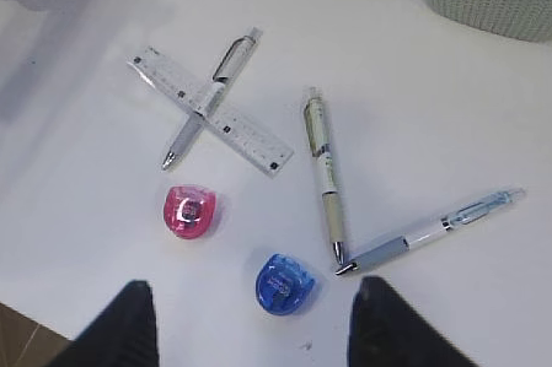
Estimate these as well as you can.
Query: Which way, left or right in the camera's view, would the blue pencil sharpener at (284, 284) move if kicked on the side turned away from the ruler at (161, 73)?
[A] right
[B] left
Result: B
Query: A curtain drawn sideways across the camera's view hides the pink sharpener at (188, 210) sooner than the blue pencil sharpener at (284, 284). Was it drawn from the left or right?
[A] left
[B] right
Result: A
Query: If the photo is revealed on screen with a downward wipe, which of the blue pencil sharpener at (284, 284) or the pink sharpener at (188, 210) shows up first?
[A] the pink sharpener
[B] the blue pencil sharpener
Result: A
